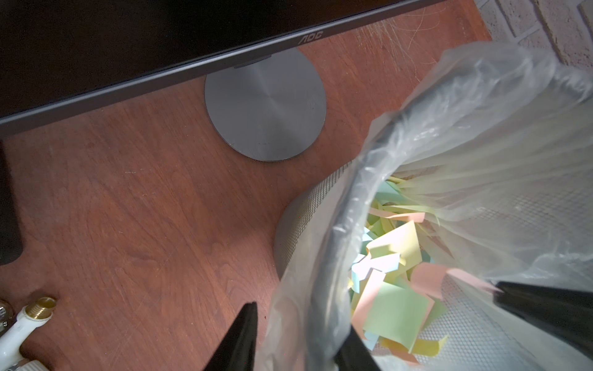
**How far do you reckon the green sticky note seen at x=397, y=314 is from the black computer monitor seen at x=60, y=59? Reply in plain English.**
Roughly 0.314 m in a straight line.

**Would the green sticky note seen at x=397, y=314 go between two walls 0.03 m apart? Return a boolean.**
false

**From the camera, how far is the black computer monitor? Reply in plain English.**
It's roughly 0.117 m from the lens.

